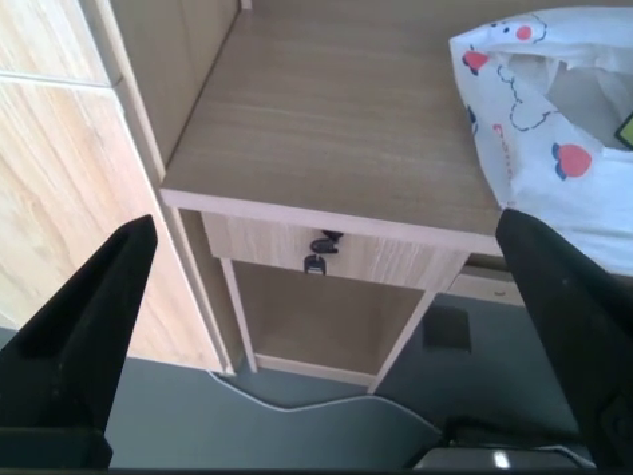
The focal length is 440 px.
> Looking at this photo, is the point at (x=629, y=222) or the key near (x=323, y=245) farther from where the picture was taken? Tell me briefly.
Probably the key near (x=323, y=245).
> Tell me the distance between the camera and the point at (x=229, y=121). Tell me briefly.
About 476 mm.
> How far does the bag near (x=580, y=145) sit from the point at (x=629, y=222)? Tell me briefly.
~76 mm
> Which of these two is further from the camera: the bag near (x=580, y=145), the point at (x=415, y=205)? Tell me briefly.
the point at (x=415, y=205)
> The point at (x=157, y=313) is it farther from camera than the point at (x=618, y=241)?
Yep
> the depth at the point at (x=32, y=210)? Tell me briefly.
Approximately 497 mm.
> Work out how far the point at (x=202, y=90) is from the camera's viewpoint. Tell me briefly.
Somewhere near 503 mm.
